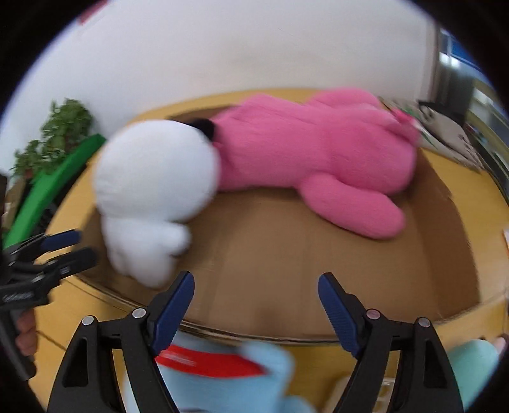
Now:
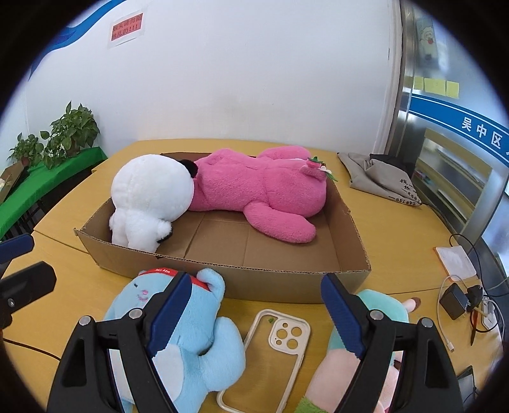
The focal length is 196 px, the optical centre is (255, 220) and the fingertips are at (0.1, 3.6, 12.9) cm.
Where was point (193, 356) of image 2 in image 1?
out of view
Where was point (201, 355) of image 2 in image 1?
out of view
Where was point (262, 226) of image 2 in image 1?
[332, 215]
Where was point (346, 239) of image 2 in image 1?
[444, 232]
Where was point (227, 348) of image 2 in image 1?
out of view
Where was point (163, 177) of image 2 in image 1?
[164, 156]
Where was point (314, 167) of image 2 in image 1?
[407, 122]
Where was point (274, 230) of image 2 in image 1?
[350, 220]
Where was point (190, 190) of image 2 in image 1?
[211, 166]
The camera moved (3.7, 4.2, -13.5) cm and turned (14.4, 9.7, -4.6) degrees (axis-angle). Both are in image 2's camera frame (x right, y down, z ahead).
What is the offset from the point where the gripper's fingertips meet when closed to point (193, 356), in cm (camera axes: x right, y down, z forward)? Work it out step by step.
Match in image 1: out of view, so can't triangulate
Depth by eye ≈ 14.6 cm
Right of the camera ≈ -5.9 cm
Down from the camera ≈ 13.0 cm
Offset = (right, down, depth) - fingertips = (-5.9, 13.0, 14.6) - (0.1, 3.6, 12.9) = (-6.0, 9.4, 1.7) cm
Between the fingers? no
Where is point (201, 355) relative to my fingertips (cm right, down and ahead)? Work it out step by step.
Match in image 1: out of view, so can't triangulate
Depth by eye ≈ 15.6 cm
Right of the camera ≈ -5.5 cm
Down from the camera ≈ 13.6 cm
Offset = (right, down, depth) - fingertips = (-5.5, 13.6, 15.6) - (0.1, 3.6, 12.9) = (-5.6, 10.0, 2.7) cm
Between the fingers? no
